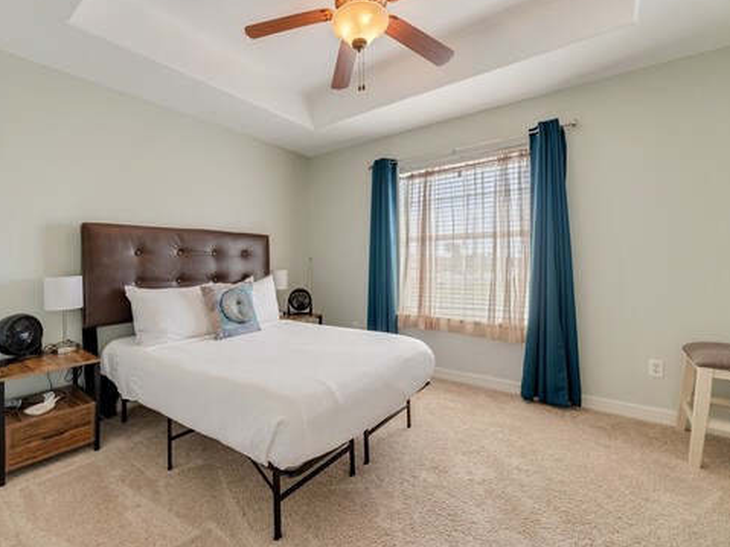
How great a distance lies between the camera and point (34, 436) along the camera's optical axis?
5.94 feet

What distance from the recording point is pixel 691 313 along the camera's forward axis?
2708mm

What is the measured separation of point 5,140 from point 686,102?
446 centimetres

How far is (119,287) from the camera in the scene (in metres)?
2.47

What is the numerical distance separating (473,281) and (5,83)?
3778mm

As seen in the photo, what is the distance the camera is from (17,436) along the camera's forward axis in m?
1.76

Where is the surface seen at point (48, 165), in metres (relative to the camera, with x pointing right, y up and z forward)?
(-2.17, 0.74, 2.22)

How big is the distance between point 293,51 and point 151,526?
3.07 m

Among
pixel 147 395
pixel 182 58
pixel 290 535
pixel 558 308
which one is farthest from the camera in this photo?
pixel 558 308

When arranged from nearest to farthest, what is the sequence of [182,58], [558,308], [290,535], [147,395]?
[290,535]
[147,395]
[182,58]
[558,308]

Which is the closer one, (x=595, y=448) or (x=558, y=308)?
(x=595, y=448)

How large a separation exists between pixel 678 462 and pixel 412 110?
2.98m

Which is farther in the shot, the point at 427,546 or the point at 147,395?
the point at 147,395

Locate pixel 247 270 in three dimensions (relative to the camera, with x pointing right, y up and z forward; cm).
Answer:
(-119, 3, 349)

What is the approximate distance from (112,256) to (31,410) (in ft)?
3.48

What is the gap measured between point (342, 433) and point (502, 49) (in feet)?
8.57

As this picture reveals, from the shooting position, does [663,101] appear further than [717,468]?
Yes

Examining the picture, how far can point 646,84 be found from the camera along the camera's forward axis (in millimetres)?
2759

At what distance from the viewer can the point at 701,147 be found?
2.62 meters

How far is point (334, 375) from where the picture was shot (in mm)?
1721

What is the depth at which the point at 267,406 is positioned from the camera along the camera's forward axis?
144 cm

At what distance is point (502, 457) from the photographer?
88.6 inches

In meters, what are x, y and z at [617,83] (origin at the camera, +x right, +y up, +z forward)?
(1.82, 1.40, 2.85)
